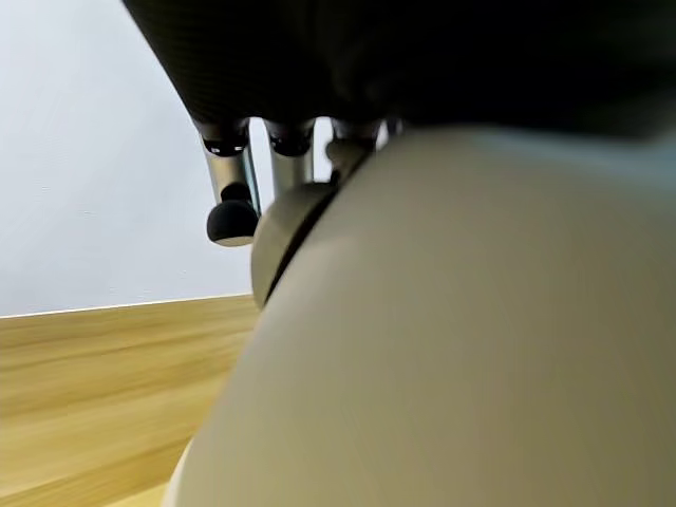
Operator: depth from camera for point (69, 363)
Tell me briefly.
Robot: 124 mm or so.
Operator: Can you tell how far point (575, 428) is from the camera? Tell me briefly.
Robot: Looks like 35 mm.
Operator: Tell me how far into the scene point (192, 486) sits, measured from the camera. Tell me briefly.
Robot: Looks like 99 mm.
